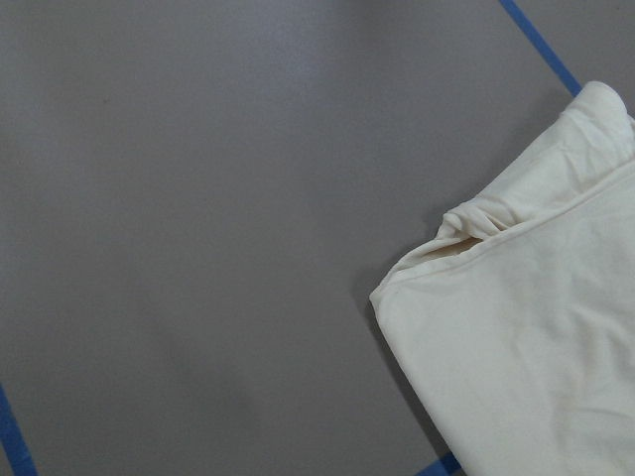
The distance between the lens and the point at 273,429 is 244 millimetres.
The depth at the point at 136,309 is 255 millimetres.
Measured from the camera, the point at 408,100 is 302 millimetres away.
From the viewpoint of this photo, the point at 126,417 is 241 millimetres away.
